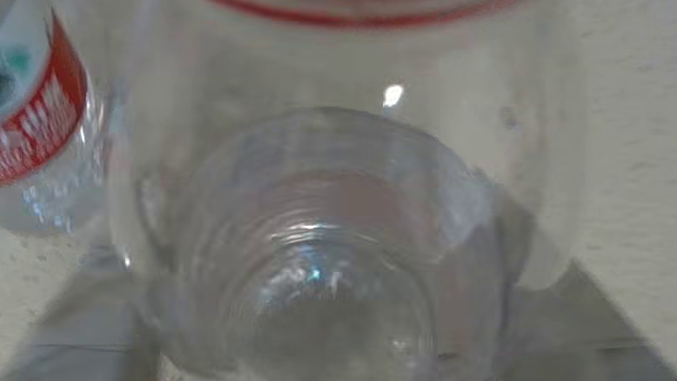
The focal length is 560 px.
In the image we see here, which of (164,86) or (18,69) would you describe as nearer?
(18,69)

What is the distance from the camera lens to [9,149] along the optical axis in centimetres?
15.9

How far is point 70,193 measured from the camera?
201 mm

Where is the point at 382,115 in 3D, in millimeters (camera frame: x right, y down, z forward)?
(17, -31, 239)

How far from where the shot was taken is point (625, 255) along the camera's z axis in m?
0.25

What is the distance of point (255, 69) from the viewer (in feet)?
0.81

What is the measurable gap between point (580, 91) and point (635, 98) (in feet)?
0.09

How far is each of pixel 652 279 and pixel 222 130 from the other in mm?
188

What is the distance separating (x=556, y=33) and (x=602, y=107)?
4.0 centimetres

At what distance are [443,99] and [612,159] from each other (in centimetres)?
8.2

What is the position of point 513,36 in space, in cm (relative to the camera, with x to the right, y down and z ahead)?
(7.8, -6.9, 26.8)

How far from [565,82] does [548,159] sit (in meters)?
0.04

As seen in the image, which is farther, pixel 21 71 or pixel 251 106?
pixel 251 106

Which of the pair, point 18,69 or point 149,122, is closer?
point 18,69

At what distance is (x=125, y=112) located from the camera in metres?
0.23

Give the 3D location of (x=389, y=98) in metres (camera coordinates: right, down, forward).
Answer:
(0.021, -0.038, 0.245)

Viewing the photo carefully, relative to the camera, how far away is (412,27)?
10.31 inches

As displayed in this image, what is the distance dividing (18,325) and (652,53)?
307 mm

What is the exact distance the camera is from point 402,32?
26.0 cm

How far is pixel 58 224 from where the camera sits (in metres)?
0.21

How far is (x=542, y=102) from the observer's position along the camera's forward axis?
0.847 feet
